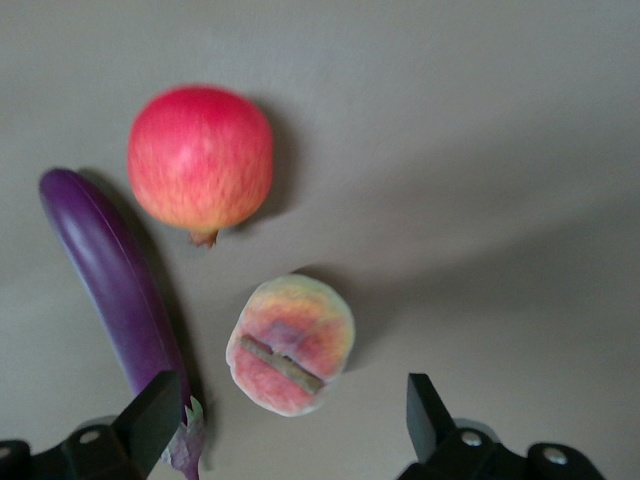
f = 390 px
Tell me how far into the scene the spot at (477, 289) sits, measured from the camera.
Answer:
Close to 0.241 m.
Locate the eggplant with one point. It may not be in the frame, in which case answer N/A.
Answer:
(116, 281)
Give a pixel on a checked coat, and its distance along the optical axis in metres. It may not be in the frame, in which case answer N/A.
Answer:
N/A
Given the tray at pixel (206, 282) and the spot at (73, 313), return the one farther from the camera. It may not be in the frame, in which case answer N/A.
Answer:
N/A
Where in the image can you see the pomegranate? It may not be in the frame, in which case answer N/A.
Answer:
(200, 161)
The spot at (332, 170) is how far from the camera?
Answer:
Maybe 0.238 m.
